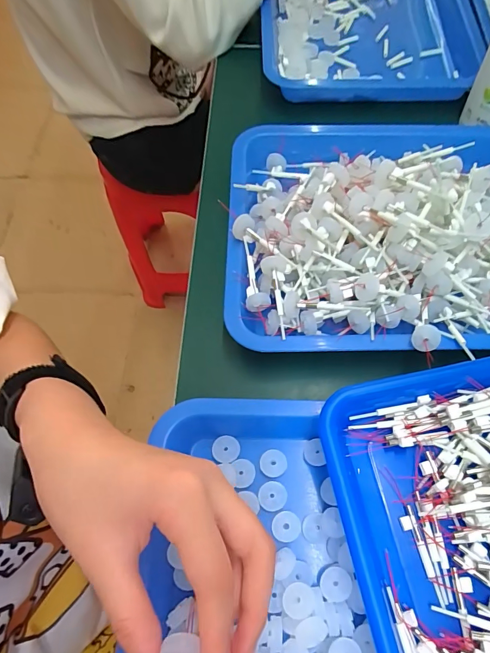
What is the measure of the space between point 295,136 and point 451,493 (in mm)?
384

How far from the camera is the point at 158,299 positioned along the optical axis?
1252 mm

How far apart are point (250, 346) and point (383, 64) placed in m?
0.452

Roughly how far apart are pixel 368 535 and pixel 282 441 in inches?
3.81

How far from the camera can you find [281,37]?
0.547 metres

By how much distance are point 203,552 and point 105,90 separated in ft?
2.512

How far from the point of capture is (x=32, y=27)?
0.694 m

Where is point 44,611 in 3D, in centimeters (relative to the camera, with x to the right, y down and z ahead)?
(-17.2, 25.1, 30.9)

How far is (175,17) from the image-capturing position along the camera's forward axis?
0.530 meters

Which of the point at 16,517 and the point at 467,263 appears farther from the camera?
the point at 467,263

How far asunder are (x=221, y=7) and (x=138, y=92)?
251 mm

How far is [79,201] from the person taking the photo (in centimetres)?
159.4

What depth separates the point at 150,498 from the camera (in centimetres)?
15.4

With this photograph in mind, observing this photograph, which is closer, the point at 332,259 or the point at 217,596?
the point at 217,596

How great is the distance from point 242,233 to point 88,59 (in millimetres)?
510

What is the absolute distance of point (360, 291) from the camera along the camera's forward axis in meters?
0.294

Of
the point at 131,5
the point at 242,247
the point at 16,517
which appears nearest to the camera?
the point at 16,517

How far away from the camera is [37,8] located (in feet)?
2.168

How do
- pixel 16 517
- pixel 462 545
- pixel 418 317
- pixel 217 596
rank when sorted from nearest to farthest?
pixel 217 596 < pixel 462 545 < pixel 16 517 < pixel 418 317

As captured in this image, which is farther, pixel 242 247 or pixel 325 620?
pixel 242 247

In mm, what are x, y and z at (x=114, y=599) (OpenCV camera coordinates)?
(-54, 117, 147)

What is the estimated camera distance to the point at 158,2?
0.531 meters

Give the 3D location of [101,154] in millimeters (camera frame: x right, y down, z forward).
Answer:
(-257, -306, 828)
